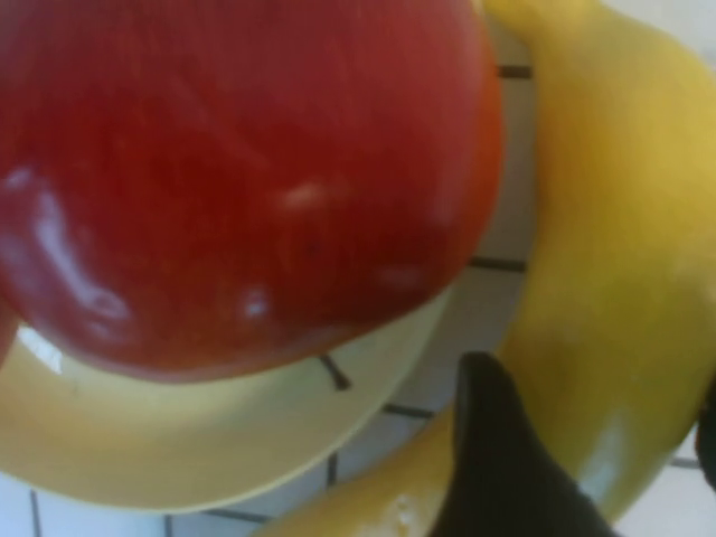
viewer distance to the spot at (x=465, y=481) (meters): 0.076
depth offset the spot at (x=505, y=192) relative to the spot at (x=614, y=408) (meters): 0.047
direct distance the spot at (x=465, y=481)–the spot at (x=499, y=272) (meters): 0.098
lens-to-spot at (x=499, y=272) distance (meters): 0.168
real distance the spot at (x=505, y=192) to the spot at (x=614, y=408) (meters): 0.064
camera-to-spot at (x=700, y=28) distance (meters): 0.145
